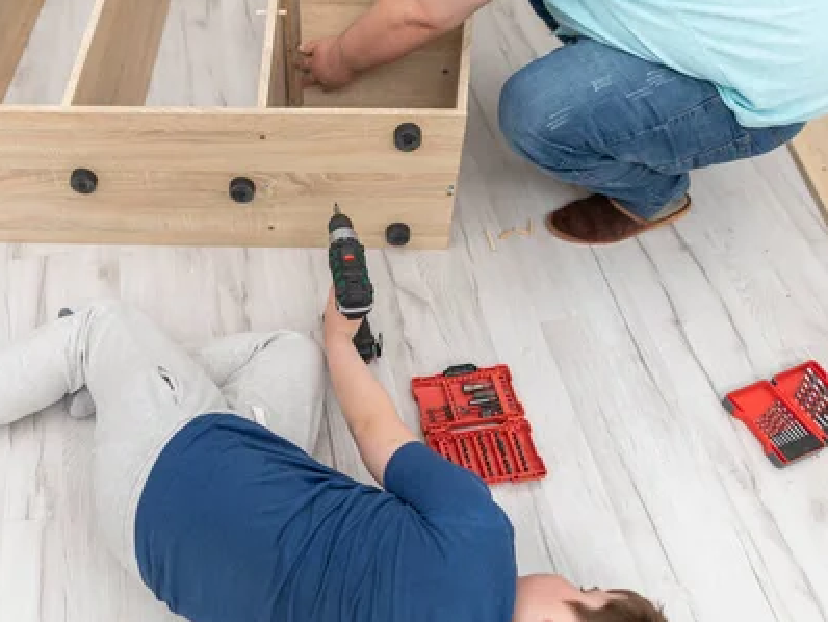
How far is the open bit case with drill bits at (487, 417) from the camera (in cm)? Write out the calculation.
Edges: (452, 365), (496, 485)
Actual size ~ 18.7 cm
Apparent size = sqrt((496 - 452)**2 + (485 - 365)**2) = 128 px
Focal length ~ 850 px
Distance = focal length * actual size / apparent size = 850 * 18.7 / 128 = 124.2 cm
